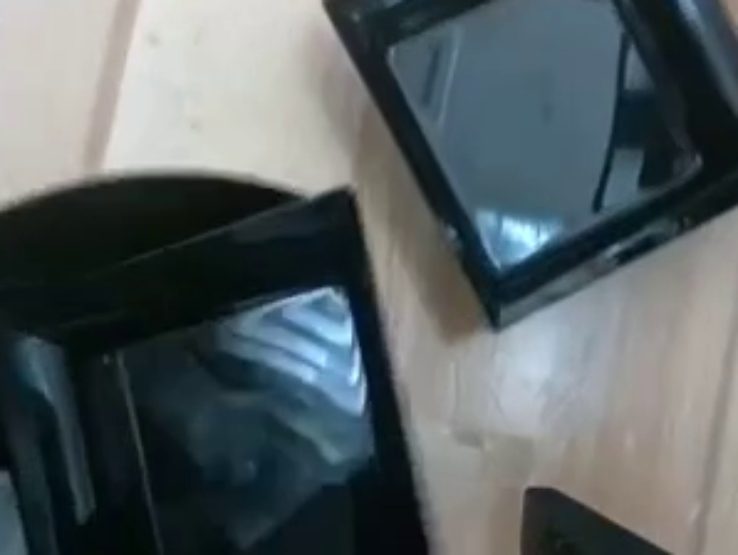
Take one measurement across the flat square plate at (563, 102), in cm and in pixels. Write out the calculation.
Real size ≈ 6.1 cm
Opposite edges: (410, 164), (720, 3)
Size in pixels = √((720 - 410)² + (164 - 3)²) = 349 px
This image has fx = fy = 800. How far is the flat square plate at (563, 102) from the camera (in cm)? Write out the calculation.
Depth = focal length · real size / size in pixels = 800 · 6.1 / 349 = 14.0 cm
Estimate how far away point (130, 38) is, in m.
0.142
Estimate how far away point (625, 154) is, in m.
0.143
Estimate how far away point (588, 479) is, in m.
0.148
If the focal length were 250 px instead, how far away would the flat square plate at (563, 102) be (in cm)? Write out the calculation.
Depth = focal length · real size / size in pixels = 250 · 6.1 / 349 = 4.4 cm
